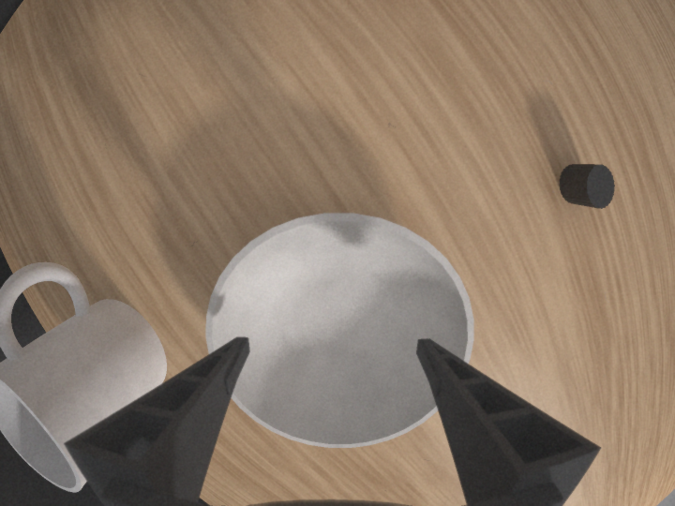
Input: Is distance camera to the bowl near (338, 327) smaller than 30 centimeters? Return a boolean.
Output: True
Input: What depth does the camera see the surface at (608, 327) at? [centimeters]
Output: 16.6 centimeters.
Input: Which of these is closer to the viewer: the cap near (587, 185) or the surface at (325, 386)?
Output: The cap near (587, 185).
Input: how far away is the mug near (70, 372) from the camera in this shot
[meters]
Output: 0.102 meters.
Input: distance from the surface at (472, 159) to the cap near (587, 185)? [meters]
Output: 0.062 meters.
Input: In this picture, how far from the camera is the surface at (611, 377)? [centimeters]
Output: 17.6 centimeters.
